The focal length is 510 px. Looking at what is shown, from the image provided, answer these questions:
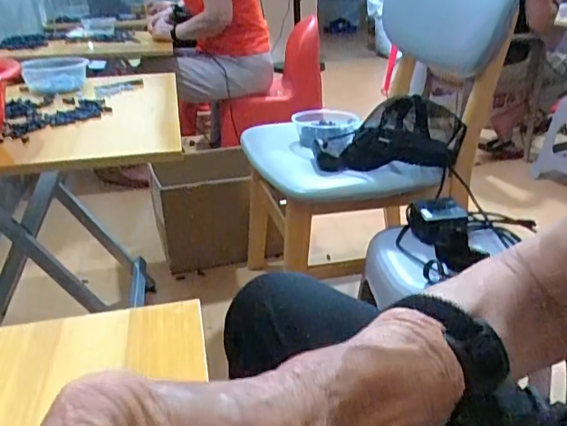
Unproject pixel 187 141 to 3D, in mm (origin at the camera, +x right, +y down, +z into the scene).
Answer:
(-433, -322, 2332)

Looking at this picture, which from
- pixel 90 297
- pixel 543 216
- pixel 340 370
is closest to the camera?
pixel 340 370

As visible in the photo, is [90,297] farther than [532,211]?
No

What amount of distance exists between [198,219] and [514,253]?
3.564ft

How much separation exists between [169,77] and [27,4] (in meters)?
1.77

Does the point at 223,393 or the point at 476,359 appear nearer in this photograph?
the point at 223,393

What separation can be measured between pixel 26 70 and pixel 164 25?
92.6cm

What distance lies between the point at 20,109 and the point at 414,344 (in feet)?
2.98

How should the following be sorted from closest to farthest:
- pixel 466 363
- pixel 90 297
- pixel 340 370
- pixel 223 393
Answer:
pixel 223 393 → pixel 340 370 → pixel 466 363 → pixel 90 297

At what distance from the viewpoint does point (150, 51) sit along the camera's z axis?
6.301ft

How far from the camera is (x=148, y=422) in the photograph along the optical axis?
0.474ft

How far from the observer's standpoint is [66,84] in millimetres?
1108

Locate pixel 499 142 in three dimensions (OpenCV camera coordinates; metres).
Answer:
(0.870, -0.283, 2.073)

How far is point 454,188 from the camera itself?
3.365 feet

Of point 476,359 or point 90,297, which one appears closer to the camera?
point 476,359

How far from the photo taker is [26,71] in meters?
1.11

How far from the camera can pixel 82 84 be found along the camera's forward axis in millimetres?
1107

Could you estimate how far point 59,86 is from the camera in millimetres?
1108

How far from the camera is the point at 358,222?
1390mm

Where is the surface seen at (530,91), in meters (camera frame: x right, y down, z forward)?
(0.931, -0.460, 1.941)

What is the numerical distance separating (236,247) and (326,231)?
252 millimetres

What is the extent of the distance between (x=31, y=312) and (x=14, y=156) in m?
0.63

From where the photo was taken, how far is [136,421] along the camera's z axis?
0.469 ft
